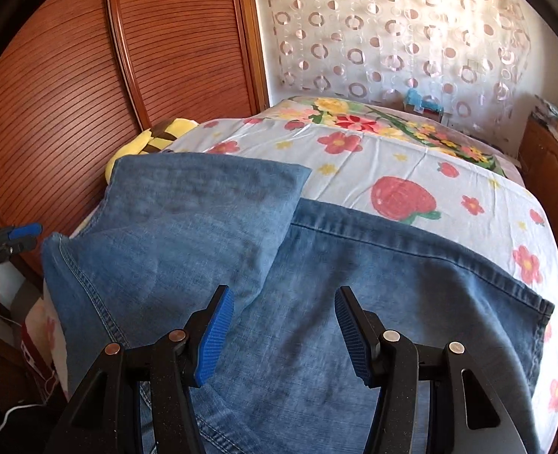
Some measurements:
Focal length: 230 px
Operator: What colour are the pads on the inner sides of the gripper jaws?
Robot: The pads are blue.
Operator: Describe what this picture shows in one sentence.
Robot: Two black gripper jaws with blue inner pads reach over a piece of dark blue denim clothing spread on a bed with a floral sheet.
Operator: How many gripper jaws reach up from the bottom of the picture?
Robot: Two
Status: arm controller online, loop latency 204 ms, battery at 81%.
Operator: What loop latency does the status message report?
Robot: 204 ms
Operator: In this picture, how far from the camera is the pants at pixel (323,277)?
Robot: 0.199 meters
